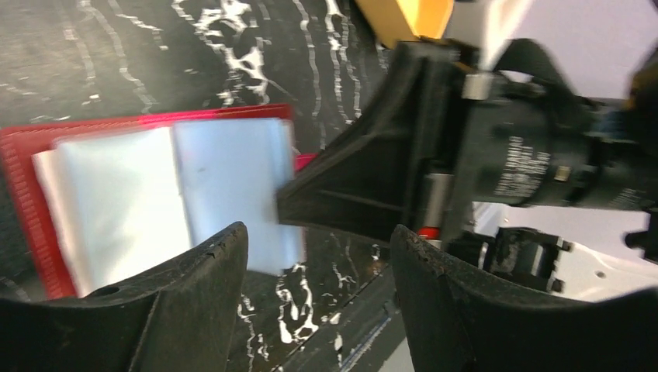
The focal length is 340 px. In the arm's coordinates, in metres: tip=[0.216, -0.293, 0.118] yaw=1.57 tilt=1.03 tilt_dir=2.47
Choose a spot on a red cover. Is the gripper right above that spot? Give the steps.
Red cover: pixel (25, 139)
Where the gripper would land: (236, 208)
Offset right in the image ≈ -0.087 m
Offset up in the image ≈ 0.040 m
Image right, in the arm's axes = (cos(yaw), sin(yaw)) = (cos(1.57), sin(1.57)) = (0.001, 1.000)
Image up, in the arm's axes = (-sin(yaw), cos(yaw)) = (-1.000, 0.001)
Move = offset right × image right + offset up × image up = -0.087 × (0.001, 1.000) + 0.040 × (-1.000, 0.001) = (-0.040, -0.087) m
Target = tip + move = (0.216, -0.293) + (-0.040, -0.087) = (0.176, -0.380) m
Length of the move = √((-0.040)² + (-0.087)²) = 0.096 m
Lined up (within 0.02 m)? 0.096 ≥ 0.02, so no
